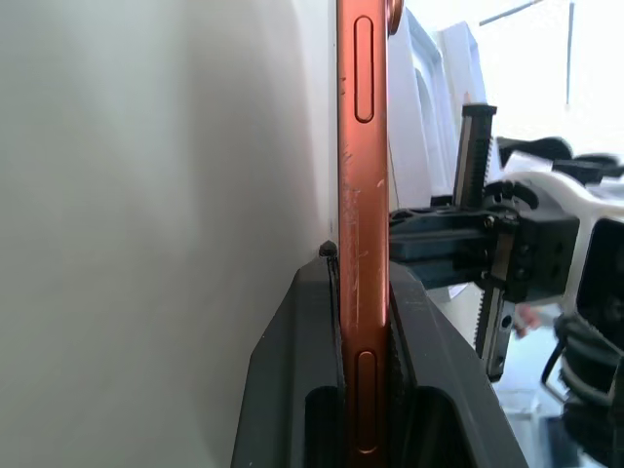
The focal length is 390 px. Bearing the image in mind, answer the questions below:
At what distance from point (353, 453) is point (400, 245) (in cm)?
9.2

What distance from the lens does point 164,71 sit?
0.104 m

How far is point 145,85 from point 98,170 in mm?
27

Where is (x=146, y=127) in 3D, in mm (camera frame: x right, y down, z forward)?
(-42, -27, 96)

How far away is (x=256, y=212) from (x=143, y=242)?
43 millimetres

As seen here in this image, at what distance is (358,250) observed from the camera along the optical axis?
0.066 metres

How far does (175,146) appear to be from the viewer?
103 mm

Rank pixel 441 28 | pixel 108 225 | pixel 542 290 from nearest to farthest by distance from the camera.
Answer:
pixel 108 225 < pixel 542 290 < pixel 441 28

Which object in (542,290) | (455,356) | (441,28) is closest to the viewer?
(455,356)

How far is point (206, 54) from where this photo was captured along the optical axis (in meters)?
0.120

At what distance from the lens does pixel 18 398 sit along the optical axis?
71mm

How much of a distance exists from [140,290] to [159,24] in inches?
2.87

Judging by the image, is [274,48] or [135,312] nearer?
[135,312]

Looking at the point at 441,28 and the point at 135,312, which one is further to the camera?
the point at 441,28

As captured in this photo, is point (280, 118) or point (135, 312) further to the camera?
point (280, 118)

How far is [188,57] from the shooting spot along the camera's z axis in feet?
0.370

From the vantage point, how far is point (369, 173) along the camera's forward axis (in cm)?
6.8

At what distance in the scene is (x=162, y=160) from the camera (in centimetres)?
9.8

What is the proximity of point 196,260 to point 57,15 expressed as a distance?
0.208ft

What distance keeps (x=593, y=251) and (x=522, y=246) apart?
0.080 feet

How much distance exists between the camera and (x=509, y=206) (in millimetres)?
160

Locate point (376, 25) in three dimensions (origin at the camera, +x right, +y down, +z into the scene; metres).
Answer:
(0.012, -0.038, 0.069)

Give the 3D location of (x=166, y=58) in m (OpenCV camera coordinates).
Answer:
(-0.040, -0.049, 0.105)
